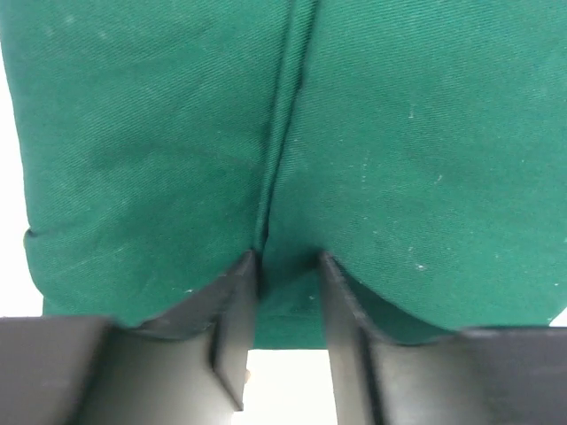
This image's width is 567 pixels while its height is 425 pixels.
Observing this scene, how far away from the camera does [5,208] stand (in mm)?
149

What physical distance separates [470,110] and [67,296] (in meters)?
0.167

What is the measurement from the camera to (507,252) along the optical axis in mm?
146

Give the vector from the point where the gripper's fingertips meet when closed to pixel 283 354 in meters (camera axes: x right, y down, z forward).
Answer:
(-0.002, 0.056, 0.038)

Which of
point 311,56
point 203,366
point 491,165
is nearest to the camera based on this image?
point 203,366

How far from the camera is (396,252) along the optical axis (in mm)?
139

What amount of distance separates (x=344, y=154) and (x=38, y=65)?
0.101 m

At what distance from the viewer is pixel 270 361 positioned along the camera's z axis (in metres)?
0.189

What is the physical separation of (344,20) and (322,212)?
0.208ft

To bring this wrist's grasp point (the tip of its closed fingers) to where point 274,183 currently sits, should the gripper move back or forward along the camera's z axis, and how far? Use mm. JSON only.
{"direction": "back", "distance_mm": 24}

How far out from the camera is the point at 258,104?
0.114 metres

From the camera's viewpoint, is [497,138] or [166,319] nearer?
[166,319]

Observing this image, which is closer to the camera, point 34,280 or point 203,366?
point 203,366

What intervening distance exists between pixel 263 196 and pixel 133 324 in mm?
80

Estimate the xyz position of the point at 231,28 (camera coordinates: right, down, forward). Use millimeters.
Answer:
(-18, -57, 104)

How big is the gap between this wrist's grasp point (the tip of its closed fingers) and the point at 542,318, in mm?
127

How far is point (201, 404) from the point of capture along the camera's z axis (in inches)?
2.66

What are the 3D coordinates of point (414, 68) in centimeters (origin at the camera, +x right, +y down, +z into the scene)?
(3.9, -4.8, 11.0)

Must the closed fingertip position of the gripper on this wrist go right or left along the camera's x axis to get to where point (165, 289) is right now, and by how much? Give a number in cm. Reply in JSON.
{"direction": "left", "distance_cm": 5.0}

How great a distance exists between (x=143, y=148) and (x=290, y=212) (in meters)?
0.055

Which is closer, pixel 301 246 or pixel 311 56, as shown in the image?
pixel 311 56

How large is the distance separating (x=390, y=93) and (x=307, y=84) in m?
0.027

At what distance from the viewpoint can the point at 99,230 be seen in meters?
0.126

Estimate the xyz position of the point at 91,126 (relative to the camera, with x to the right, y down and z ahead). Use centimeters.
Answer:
(-6.4, -3.0, 11.1)

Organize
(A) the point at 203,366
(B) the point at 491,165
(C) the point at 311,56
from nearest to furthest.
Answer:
(A) the point at 203,366
(C) the point at 311,56
(B) the point at 491,165

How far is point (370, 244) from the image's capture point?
5.39 inches

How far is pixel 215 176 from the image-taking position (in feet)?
0.409
